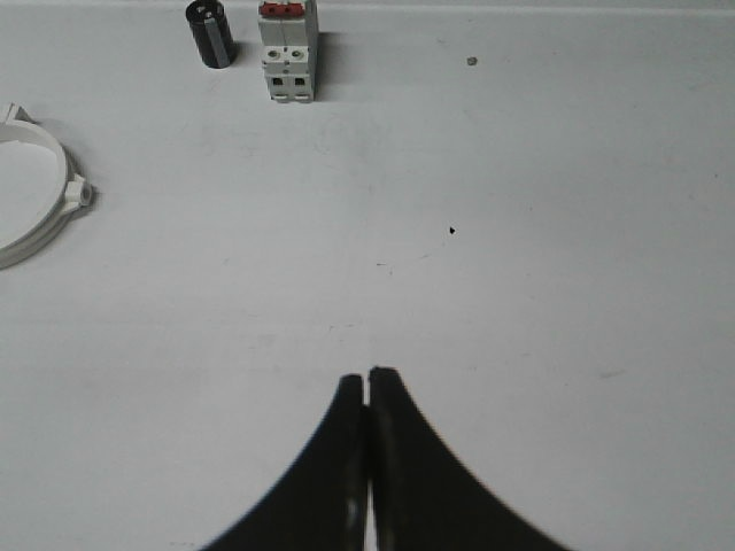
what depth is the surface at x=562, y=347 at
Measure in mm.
362 mm
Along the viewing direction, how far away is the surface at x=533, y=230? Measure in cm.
40.2 cm
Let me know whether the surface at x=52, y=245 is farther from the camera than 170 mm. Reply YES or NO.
YES
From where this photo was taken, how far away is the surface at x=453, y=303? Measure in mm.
377 mm
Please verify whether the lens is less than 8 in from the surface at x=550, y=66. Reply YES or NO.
NO
